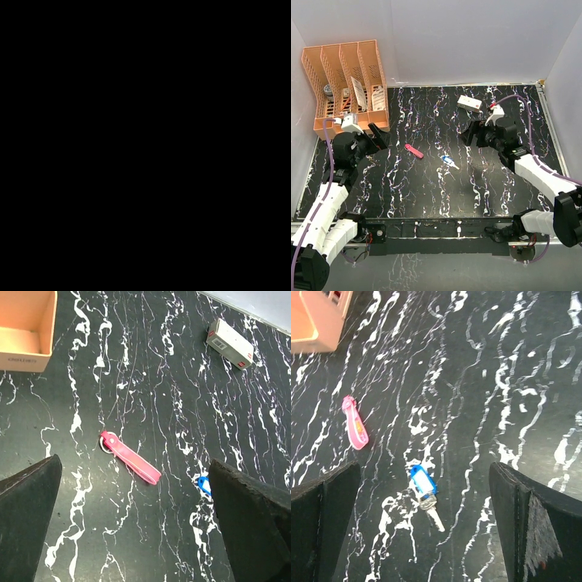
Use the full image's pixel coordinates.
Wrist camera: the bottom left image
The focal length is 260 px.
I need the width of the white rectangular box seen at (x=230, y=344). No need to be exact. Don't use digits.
Six centimetres
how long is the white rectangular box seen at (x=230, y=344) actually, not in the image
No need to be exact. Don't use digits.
Twelve centimetres
